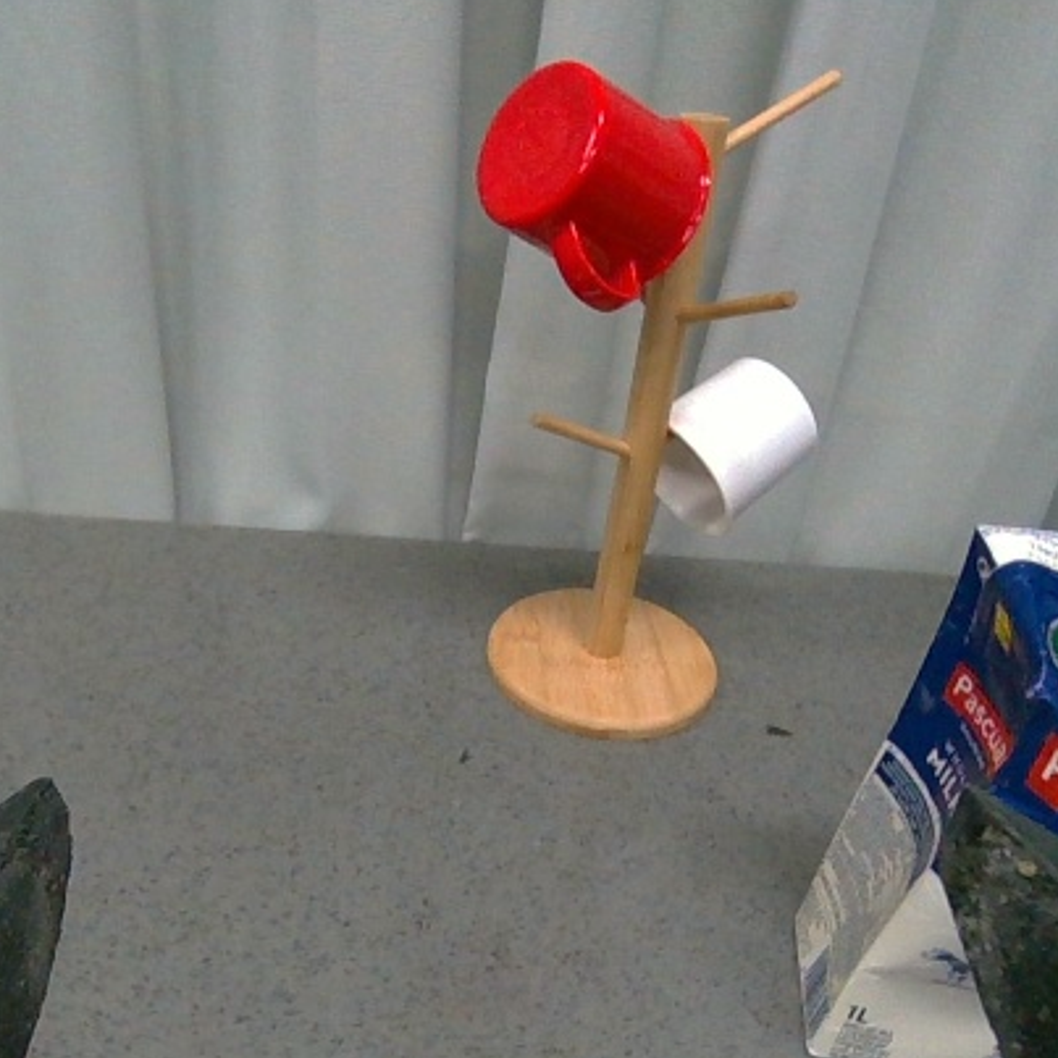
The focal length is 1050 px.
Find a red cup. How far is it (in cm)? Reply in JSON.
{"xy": [597, 179], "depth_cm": 39.3}
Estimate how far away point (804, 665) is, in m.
0.617
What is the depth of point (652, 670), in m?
0.585
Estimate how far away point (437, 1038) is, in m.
0.398
